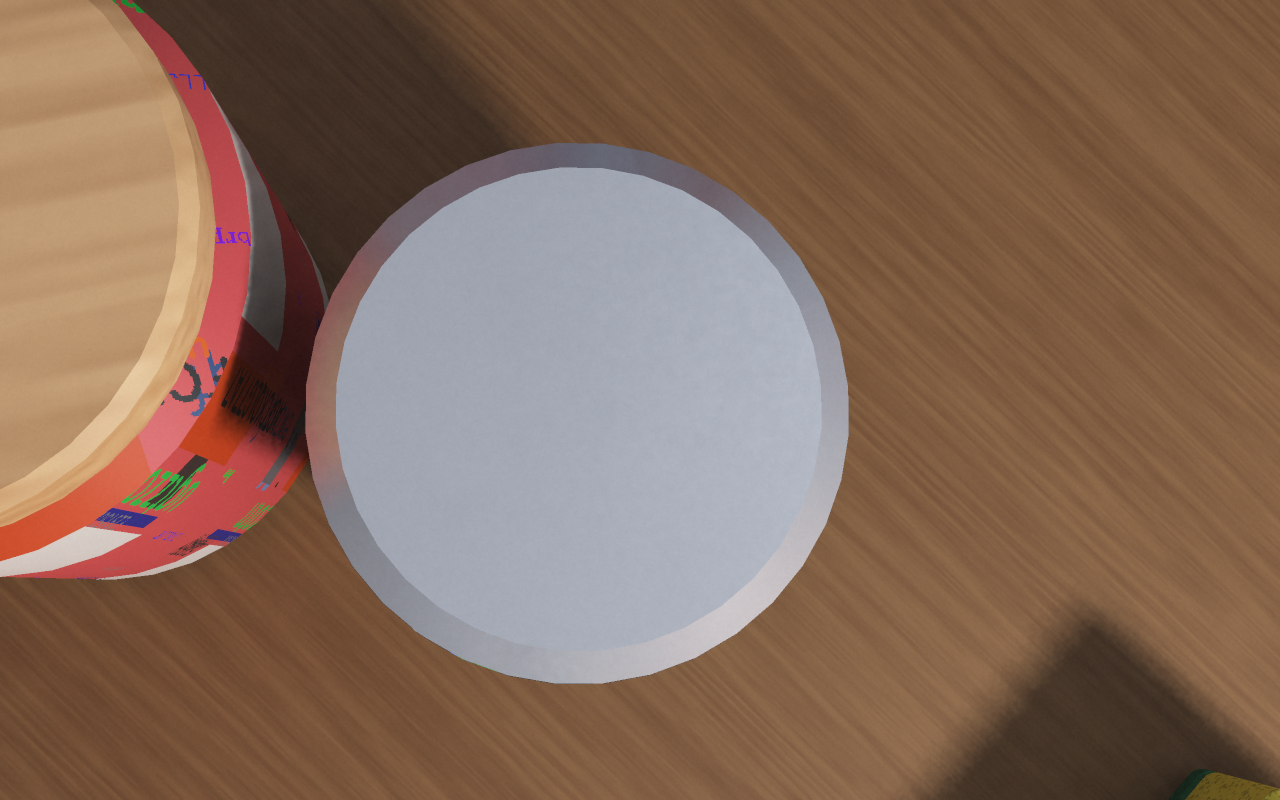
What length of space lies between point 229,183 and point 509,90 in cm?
12.6

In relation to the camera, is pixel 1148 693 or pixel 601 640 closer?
pixel 601 640

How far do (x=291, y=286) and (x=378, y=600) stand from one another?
0.278ft

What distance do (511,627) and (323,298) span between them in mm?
121

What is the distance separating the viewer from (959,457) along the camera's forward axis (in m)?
0.345

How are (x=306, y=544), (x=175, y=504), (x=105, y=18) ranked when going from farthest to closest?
(x=306, y=544)
(x=175, y=504)
(x=105, y=18)

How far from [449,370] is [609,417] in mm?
20

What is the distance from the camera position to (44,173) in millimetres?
208

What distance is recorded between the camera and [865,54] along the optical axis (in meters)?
0.352

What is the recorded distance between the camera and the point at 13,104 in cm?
20.9

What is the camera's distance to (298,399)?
293 millimetres

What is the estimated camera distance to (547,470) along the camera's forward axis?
218 millimetres

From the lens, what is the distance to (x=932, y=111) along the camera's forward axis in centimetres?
35.2

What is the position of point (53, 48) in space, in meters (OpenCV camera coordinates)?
(-0.067, -0.040, 0.210)

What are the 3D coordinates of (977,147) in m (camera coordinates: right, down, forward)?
(0.065, -0.048, 0.351)

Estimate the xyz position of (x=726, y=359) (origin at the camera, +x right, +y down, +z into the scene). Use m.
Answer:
(0.010, -0.005, 0.220)

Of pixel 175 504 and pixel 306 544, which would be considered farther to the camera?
pixel 306 544

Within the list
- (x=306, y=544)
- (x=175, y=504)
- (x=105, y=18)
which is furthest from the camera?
(x=306, y=544)

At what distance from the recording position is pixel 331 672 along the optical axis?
0.334m

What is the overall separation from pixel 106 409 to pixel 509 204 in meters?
0.053

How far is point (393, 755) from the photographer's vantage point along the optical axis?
0.333 metres

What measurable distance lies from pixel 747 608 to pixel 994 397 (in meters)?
0.140
